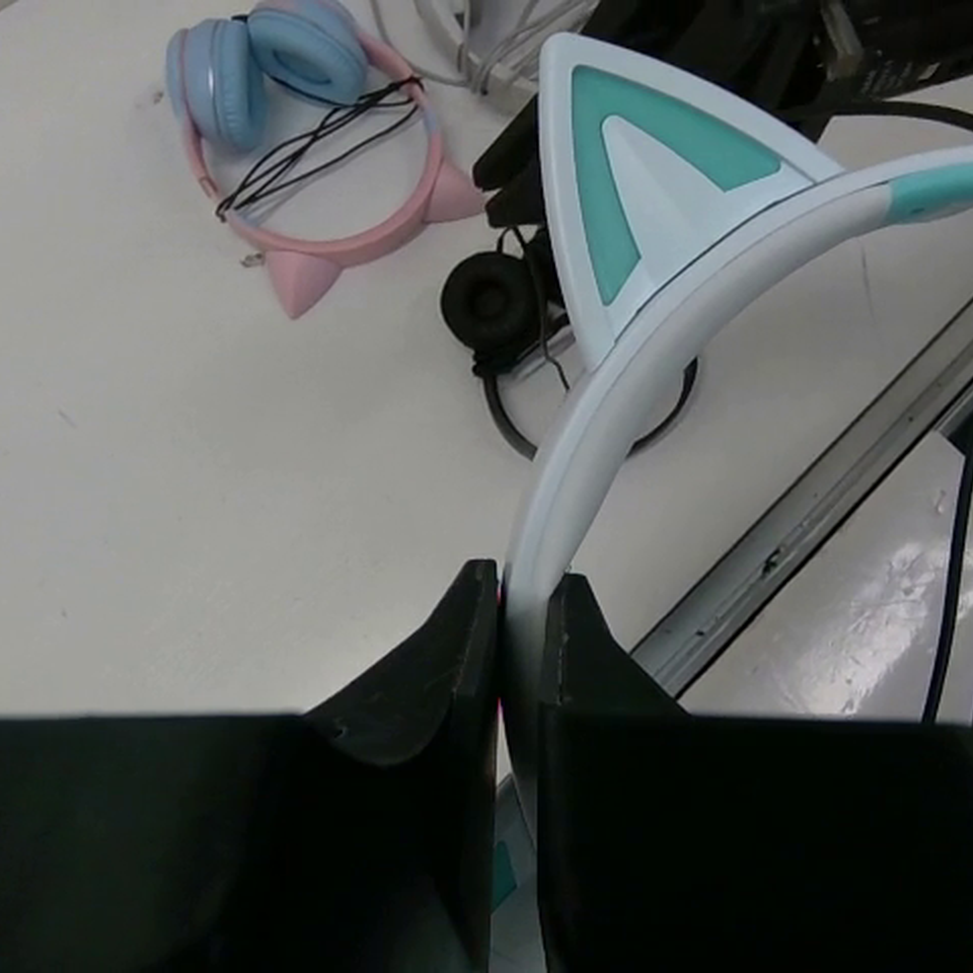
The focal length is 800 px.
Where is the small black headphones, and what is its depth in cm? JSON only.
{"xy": [501, 294], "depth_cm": 53.5}
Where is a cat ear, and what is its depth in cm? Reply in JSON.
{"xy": [657, 161], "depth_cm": 13.1}
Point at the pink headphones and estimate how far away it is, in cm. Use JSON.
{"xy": [307, 45], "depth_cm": 54.5}
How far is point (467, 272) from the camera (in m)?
0.534
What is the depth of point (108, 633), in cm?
50.3
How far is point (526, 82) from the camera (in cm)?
57.1
